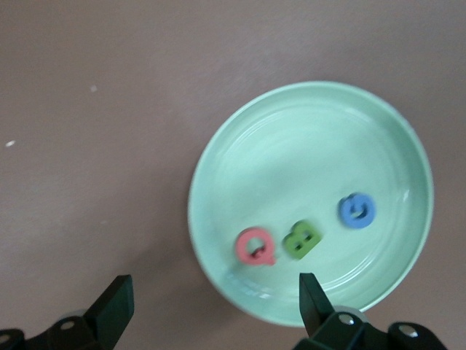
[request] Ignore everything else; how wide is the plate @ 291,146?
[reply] 19.9 cm.
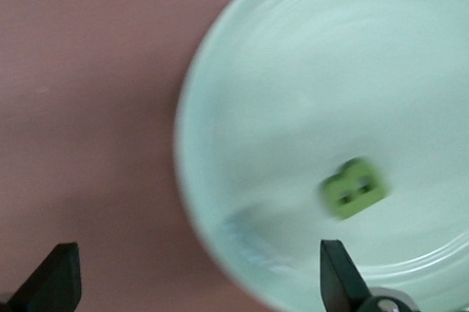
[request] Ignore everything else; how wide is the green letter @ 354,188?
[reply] 3.3 cm.
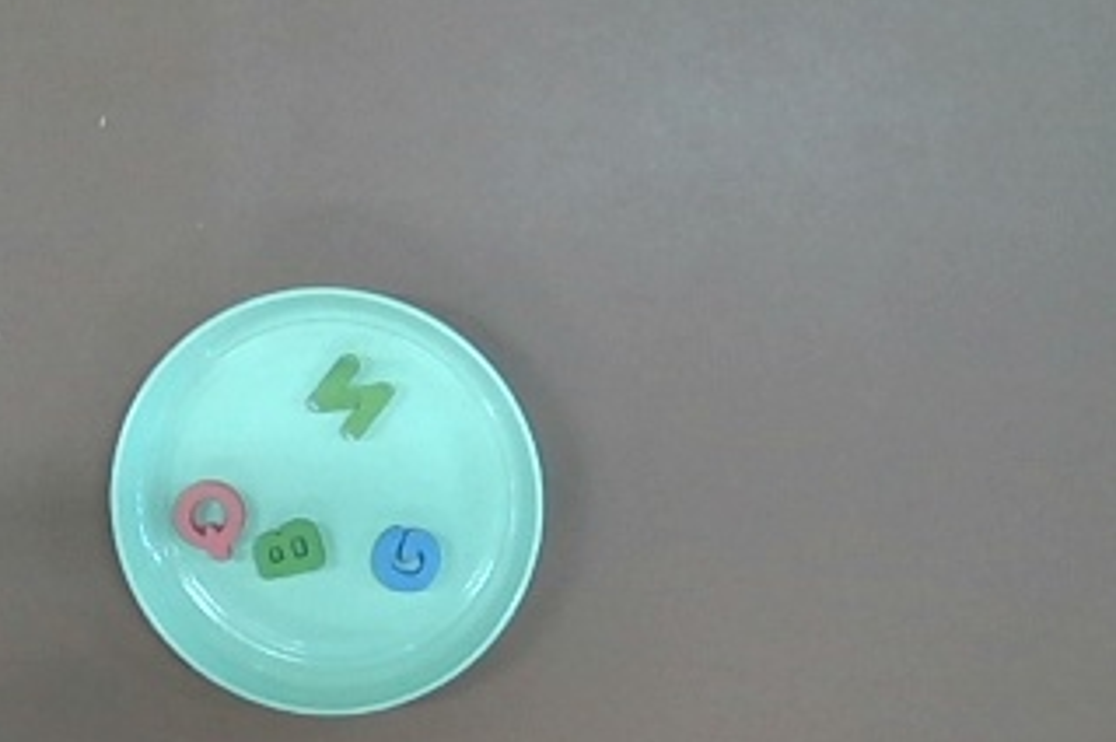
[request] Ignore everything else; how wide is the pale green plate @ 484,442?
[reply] 19.9 cm.
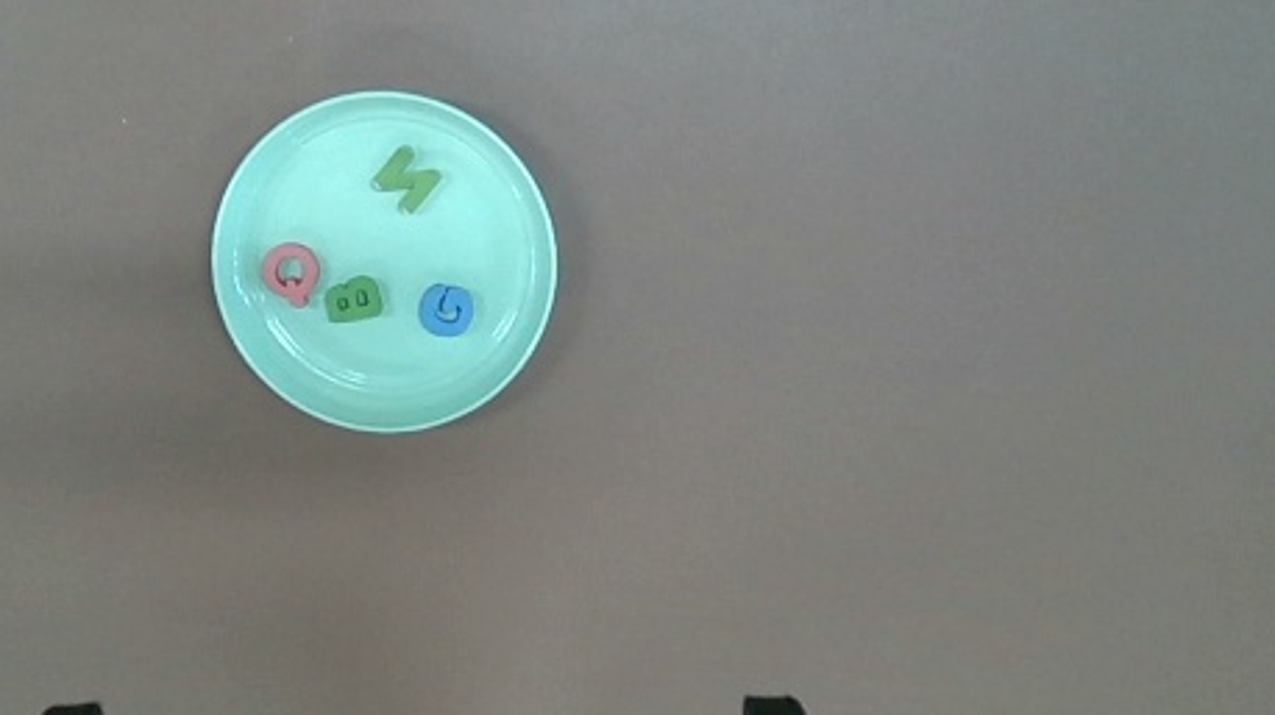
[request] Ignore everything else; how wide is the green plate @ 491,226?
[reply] 19.9 cm.
